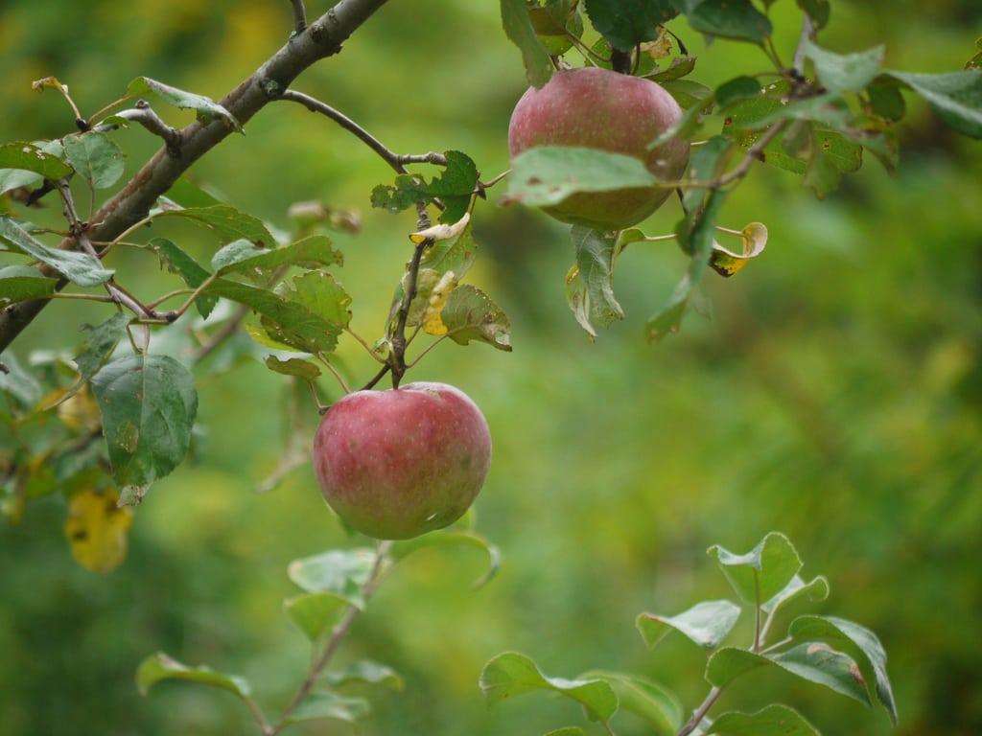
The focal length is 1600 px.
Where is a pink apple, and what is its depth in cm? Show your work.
Location: (602, 128)
Edge pixels: (531, 87), (668, 194)
Size in pixels = √((668 − 531)² + (194 − 87)²) = 174 px
Actual size ≈ 6.7 cm
Depth = focal length × actual size ÷ size in pixels = 1600 × 6.7 ÷ 174 = 61.6 cm
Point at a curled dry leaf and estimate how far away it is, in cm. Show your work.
Location: (441, 231)
Edge pixels: (410, 240), (469, 220)
Size in pixels = √((469 − 410)² + (240 − 220)²) = 62 px
Actual size ≈ 2.5 cm
Depth = focal length × actual size ÷ size in pixels = 1600 × 2.5 ÷ 62 = 64.5 cm
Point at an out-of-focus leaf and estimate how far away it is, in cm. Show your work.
Location: (145, 417)
Edge pixels: (136, 499), (147, 356)
Size in pixels = √((147 − 136)² + (499 − 356)²) = 143 px
Actual size ≈ 5.8 cm
Depth = focal length × actual size ÷ size in pixels = 1600 × 5.8 ÷ 143 = 64.9 cm
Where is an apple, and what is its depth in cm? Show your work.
Location: (402, 457)
Edge pixels: (317, 477), (490, 440)
Size in pixels = √((490 − 317)² + (477 − 440)²) = 177 px
Actual size ≈ 7.1 cm
Depth = focal length × actual size ÷ size in pixels = 1600 × 7.1 ÷ 177 = 64.2 cm
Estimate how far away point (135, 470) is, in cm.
63.6
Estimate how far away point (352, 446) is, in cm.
64.1
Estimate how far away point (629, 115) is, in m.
0.61
